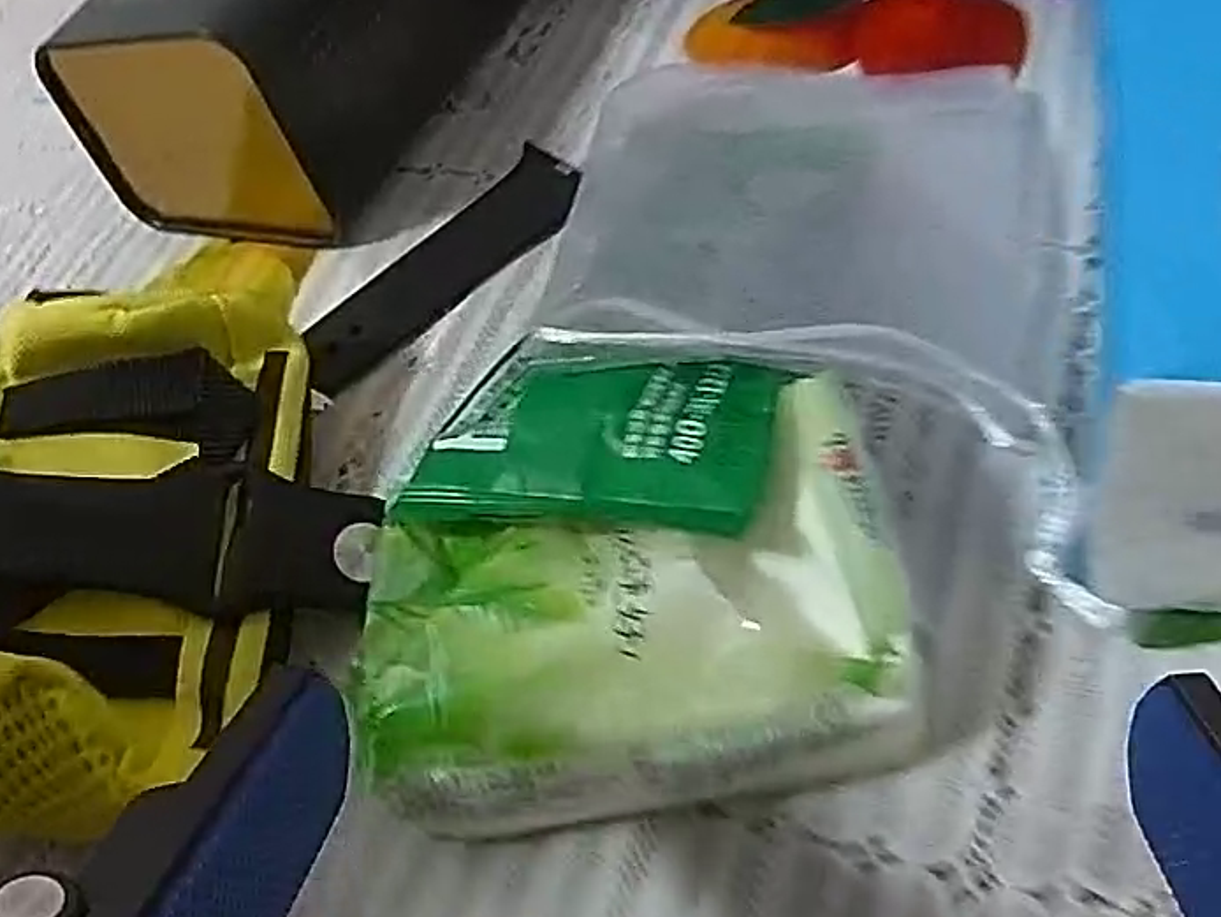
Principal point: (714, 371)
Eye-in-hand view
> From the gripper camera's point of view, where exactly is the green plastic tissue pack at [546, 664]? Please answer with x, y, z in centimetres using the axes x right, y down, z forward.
(-2.4, 3.4, 13.1)
